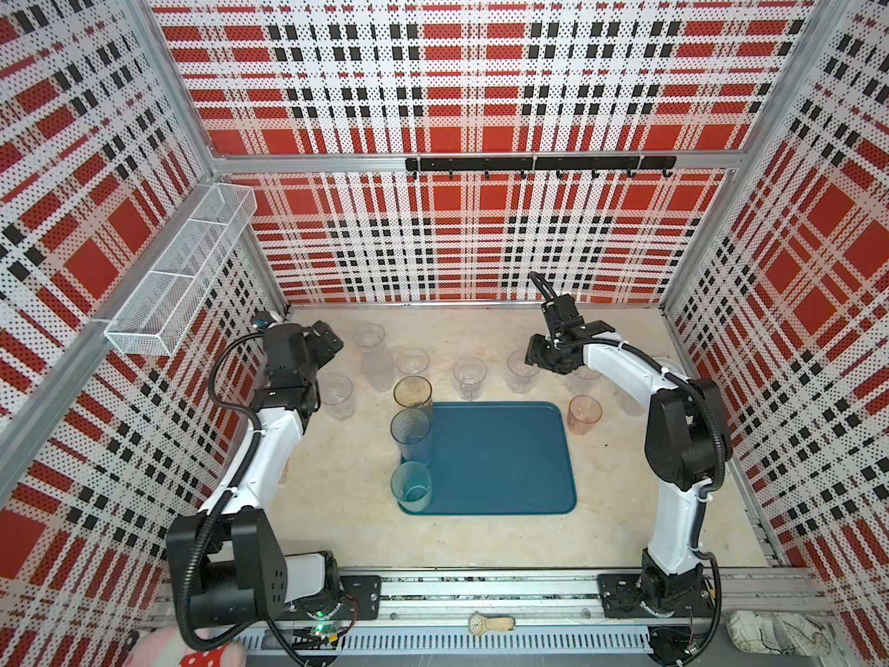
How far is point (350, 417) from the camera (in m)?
0.995
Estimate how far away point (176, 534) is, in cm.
40.6
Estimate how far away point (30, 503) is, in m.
0.539
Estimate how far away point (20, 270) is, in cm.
52.9
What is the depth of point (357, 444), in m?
0.950
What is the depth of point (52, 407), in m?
0.536
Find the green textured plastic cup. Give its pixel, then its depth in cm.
(411, 484), 87.1 cm
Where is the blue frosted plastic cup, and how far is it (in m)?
(411, 427), 0.893 m
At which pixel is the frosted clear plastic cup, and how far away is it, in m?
(377, 363), 0.990 m
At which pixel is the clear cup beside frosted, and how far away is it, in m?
(409, 361), 1.069 m
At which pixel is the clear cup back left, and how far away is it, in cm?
(369, 336), 112.0 cm
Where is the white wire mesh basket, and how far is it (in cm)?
(155, 319), 69.4 cm
